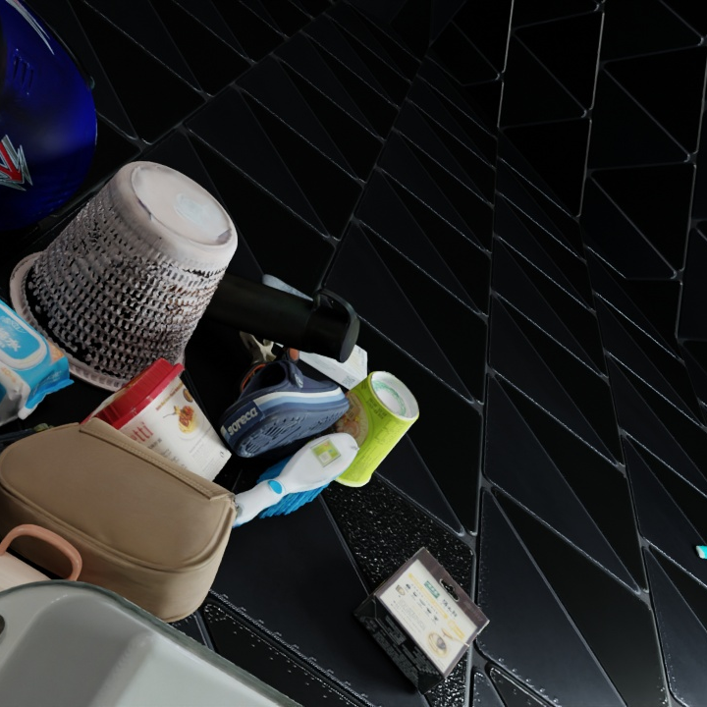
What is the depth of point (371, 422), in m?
1.09
